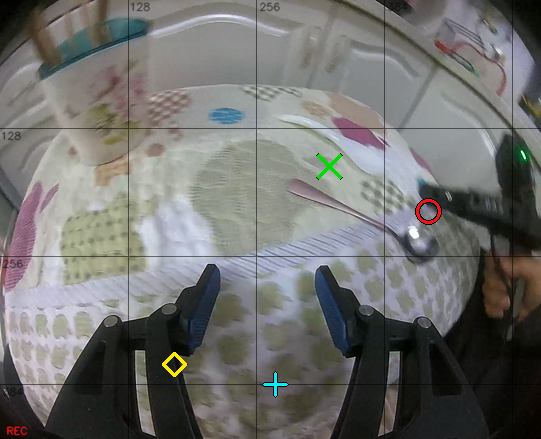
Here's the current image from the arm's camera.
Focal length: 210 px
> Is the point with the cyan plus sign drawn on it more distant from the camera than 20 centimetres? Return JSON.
{"answer": false}
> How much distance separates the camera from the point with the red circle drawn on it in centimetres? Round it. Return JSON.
{"answer_cm": 20}
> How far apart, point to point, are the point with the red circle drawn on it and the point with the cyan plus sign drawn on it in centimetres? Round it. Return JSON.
{"answer_cm": 25}
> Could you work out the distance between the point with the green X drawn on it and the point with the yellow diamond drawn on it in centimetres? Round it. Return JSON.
{"answer_cm": 20}
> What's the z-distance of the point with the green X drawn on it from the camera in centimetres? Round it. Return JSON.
{"answer_cm": 20}
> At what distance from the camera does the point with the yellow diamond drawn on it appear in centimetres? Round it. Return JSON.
{"answer_cm": 5}
